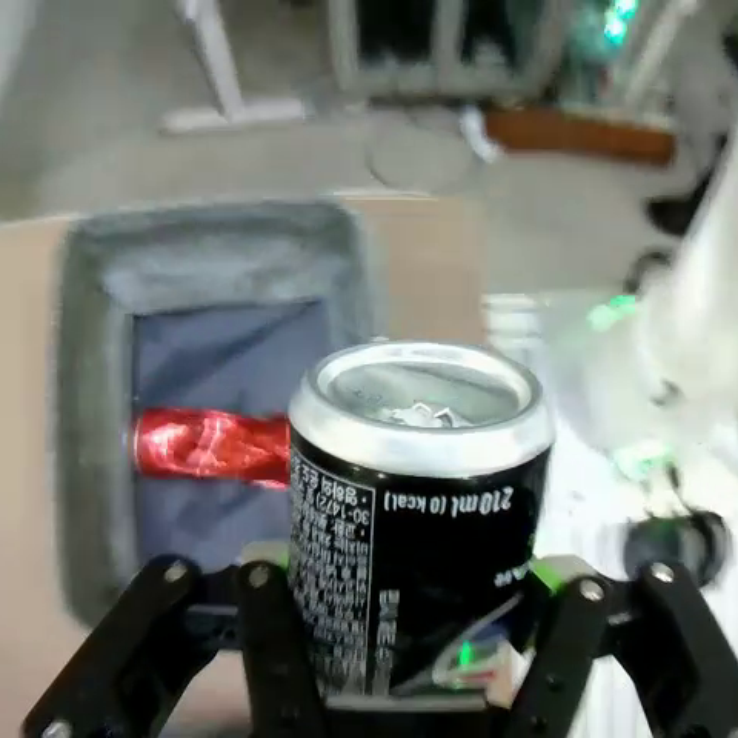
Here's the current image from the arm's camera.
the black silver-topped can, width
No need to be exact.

Roughly 0.04m.

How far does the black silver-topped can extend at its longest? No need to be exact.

Maybe 0.07m.

